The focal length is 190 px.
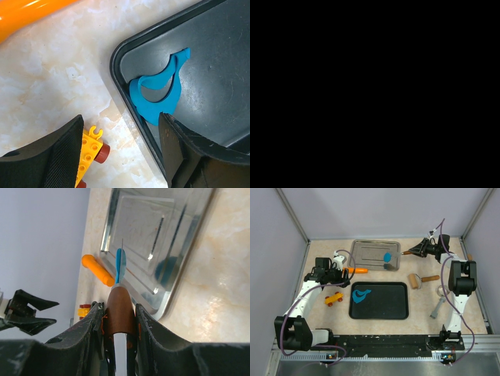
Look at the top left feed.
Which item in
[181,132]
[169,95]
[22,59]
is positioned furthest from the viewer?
[169,95]

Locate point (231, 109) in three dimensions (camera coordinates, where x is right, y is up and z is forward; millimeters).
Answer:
(171, -25, 304)

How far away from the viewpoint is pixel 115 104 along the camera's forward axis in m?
0.274

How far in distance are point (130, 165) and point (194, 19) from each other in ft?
0.777

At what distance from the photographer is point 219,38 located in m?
0.287

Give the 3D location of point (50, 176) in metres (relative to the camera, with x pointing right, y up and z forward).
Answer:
(-0.030, -0.034, 0.076)

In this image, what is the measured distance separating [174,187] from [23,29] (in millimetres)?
251

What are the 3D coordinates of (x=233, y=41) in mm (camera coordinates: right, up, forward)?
(167, 81, 291)

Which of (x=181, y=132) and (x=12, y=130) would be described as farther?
(x=12, y=130)

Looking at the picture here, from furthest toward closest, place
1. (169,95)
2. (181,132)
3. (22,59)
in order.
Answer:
(169,95), (22,59), (181,132)

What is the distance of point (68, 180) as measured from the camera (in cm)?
10.3

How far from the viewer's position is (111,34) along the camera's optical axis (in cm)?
26.2

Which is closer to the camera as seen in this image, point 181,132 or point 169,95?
point 181,132

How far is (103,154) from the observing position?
0.252 metres

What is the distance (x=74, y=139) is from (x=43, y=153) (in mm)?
42

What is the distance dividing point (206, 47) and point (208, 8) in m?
0.056

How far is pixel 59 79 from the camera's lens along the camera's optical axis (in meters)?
0.258

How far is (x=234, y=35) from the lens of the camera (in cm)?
29.0

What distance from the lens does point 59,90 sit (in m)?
0.260

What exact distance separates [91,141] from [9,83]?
133 millimetres

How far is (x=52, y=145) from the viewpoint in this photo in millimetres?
84

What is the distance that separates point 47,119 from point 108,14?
0.166m

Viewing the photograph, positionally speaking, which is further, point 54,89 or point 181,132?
point 54,89
